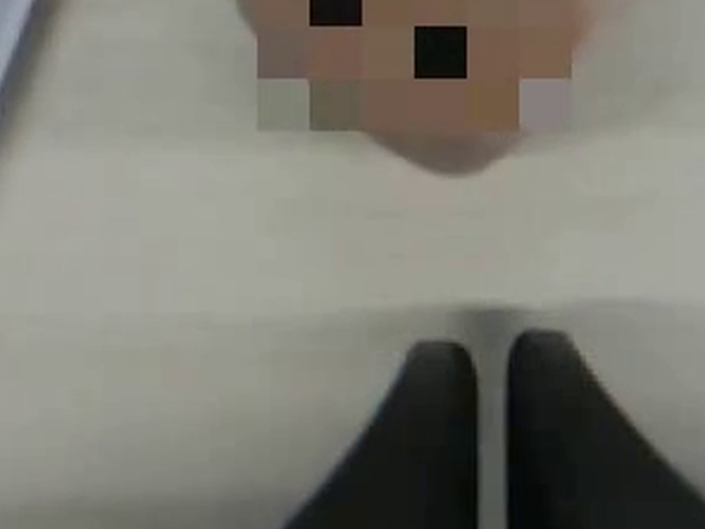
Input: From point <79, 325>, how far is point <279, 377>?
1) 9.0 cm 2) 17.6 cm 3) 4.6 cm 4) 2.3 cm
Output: 4
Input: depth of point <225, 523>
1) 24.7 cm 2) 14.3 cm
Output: 2
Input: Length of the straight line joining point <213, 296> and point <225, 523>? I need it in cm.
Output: 2.7 cm.
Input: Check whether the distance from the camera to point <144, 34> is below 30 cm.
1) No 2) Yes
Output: 2
